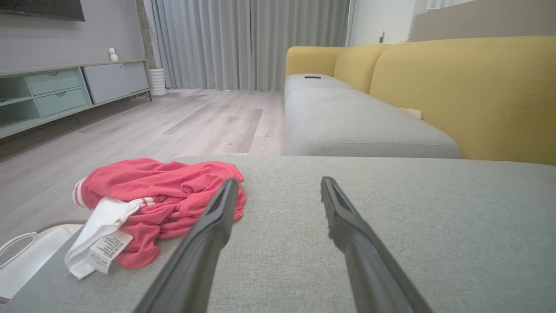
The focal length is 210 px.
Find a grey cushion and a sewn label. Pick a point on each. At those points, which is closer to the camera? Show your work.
Grey cushion: pixel (458, 213), depth ≈ 29.6 cm
Sewn label: pixel (110, 244), depth ≈ 22.0 cm
Compare the depths: 22.0 < 29.6
Closer to the camera: sewn label
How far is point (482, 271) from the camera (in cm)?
22.1
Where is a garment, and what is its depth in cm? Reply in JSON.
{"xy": [180, 185], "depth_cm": 29.7}
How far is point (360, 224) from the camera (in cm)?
7.5
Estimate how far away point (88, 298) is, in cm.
20.2
